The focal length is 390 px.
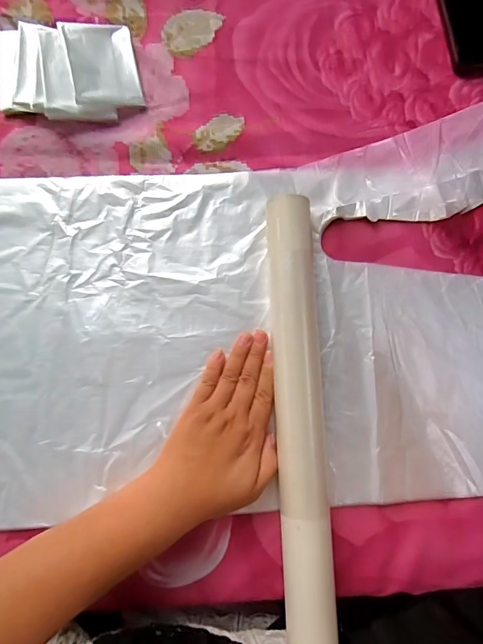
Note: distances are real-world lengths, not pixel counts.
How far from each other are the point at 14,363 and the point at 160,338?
0.410 feet

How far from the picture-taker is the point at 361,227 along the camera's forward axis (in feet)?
1.202

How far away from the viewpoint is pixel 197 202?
36.4 centimetres

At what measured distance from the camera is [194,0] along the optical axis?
0.393 meters

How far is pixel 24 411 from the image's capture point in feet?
1.076

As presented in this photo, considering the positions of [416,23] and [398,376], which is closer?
[398,376]

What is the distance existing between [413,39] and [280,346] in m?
0.343

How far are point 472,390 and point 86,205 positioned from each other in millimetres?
389

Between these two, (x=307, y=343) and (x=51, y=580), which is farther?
(x=307, y=343)

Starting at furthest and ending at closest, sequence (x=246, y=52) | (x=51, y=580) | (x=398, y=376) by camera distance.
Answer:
(x=246, y=52)
(x=398, y=376)
(x=51, y=580)

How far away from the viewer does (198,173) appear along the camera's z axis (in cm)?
37.3

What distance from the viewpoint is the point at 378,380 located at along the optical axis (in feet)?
1.121

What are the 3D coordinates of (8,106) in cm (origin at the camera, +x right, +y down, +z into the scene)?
(-21.5, -19.9, 36.2)

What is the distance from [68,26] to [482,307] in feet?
1.506

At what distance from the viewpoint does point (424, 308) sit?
35.6 centimetres

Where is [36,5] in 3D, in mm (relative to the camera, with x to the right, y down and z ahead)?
(-200, -310, 385)

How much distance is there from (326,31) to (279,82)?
0.074m

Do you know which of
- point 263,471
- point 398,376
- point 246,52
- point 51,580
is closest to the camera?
point 51,580

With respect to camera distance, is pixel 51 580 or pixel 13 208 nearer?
pixel 51 580

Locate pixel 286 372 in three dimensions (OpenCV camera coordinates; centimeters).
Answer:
(3.7, 4.2, 32.0)

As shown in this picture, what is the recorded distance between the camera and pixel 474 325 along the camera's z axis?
1.166ft

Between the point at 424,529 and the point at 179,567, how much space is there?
0.691 ft

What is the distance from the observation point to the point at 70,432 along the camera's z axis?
0.330 m
